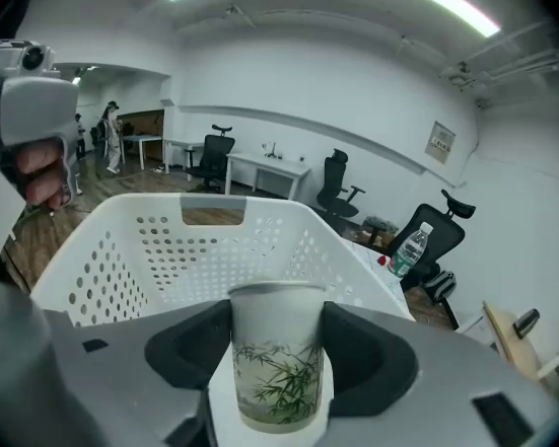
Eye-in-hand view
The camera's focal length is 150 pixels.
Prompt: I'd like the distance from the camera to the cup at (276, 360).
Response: 0.07m

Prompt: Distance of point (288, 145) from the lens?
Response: 2.43m

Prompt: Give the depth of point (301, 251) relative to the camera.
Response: 0.22m

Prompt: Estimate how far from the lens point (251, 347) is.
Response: 0.07m

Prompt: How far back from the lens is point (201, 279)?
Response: 0.22m

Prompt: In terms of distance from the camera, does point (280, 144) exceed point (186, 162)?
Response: no

